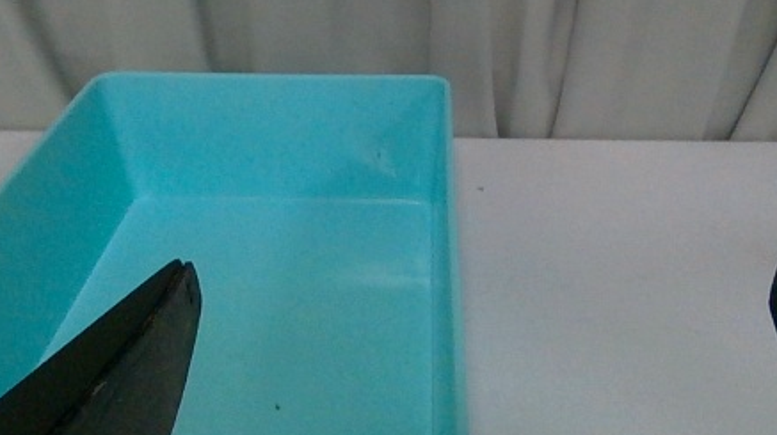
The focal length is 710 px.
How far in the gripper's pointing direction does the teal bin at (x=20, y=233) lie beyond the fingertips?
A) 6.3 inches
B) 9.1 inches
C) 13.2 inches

B

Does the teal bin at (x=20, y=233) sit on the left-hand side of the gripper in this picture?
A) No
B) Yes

B

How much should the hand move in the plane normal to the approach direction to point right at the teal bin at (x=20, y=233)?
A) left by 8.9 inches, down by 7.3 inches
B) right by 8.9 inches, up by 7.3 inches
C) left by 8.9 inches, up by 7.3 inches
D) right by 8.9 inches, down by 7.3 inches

A

